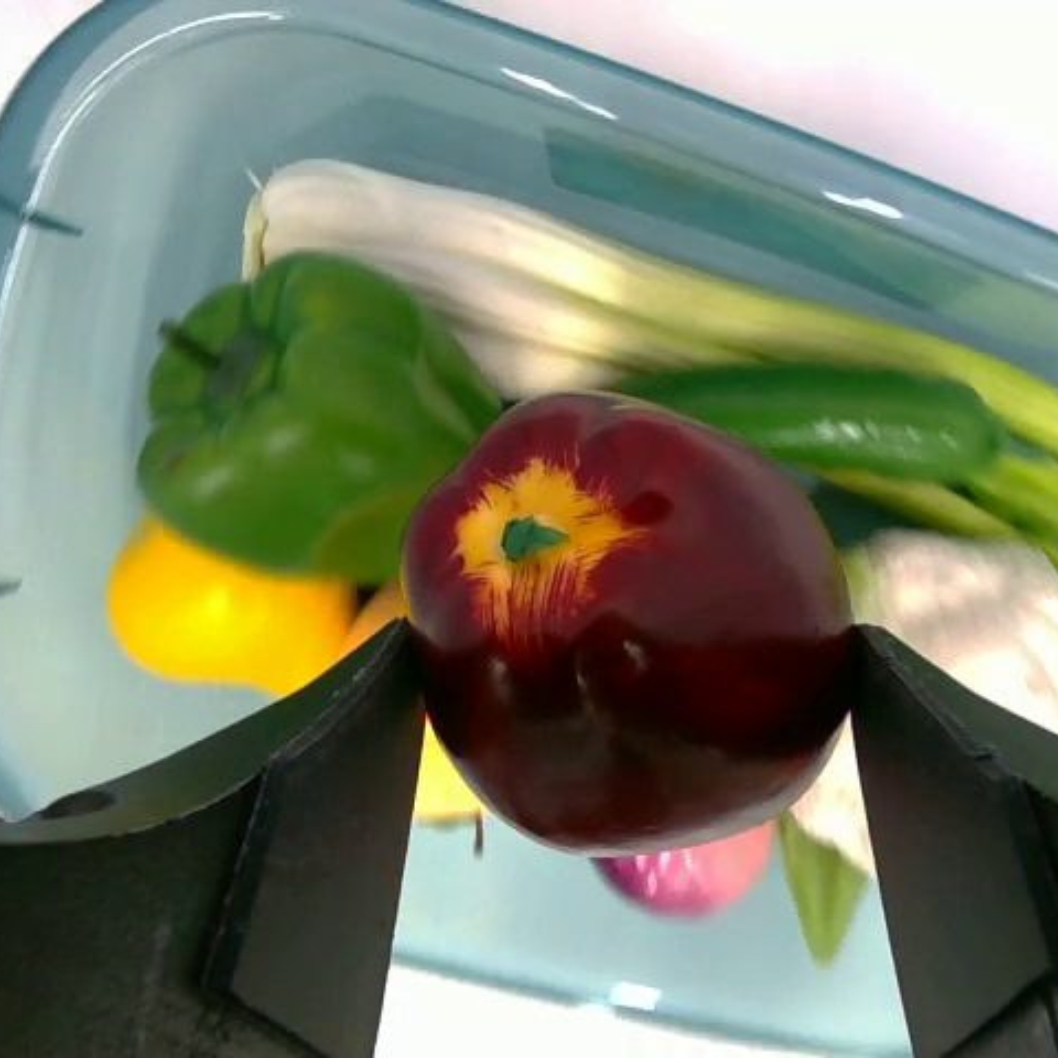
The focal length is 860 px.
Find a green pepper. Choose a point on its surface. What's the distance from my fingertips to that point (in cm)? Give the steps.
Where the fingertips would meet: pixel (649, 648), depth: about 14.9 cm
Green pepper: pixel (311, 397), depth: about 19.3 cm
Ahead = object depth - fingertip depth = 19.3 - 14.9 = 4.4 cm
Right of the fingertips: about -7.7 cm
Down from the fingertips: about -5.1 cm
Distance = sqrt(ahead^2 + right^2 + down^2) = sqrt(4.4^2 + (-7.7)^2 + (-5.1)^2) = 10.2 cm
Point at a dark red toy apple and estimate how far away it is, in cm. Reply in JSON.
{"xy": [624, 583], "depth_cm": 11.3}
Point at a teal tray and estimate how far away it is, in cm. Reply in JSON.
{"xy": [135, 133], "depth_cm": 21.9}
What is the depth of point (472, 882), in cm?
27.3
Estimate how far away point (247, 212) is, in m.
0.24
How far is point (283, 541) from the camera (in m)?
0.21
